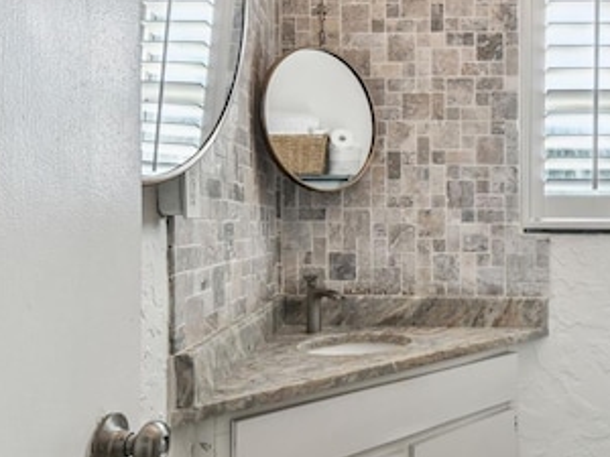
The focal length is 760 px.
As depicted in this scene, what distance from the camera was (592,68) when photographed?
248 centimetres

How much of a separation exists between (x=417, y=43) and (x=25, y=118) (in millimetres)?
2151

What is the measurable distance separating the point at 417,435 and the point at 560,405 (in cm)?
78

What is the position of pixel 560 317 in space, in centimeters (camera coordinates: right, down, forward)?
(88, 31, 253)

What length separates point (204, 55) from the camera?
149cm

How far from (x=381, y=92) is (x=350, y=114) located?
17 cm

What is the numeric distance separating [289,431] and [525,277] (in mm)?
1221

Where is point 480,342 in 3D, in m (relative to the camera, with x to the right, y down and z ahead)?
(0.53, 0.34, 2.22)

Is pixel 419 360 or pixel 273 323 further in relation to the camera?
pixel 273 323

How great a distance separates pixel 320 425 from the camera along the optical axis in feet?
5.64

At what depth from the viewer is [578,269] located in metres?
2.52

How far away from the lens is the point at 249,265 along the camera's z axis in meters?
2.15

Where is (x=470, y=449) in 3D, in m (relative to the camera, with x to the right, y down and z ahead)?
(0.49, 0.65, 2.19)

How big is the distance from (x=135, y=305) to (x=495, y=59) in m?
2.03

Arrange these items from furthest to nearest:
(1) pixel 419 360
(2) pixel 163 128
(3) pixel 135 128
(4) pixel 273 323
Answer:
(4) pixel 273 323 → (1) pixel 419 360 → (2) pixel 163 128 → (3) pixel 135 128

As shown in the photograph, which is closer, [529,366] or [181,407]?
[181,407]

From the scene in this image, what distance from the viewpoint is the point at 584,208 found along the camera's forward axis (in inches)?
98.7

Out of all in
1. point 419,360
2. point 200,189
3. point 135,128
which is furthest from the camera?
point 419,360

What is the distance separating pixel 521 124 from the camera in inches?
99.7

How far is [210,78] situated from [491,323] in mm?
1432

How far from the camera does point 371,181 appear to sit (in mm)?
2600

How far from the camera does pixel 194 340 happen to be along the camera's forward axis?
1.59 metres

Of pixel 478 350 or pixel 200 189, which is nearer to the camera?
pixel 200 189
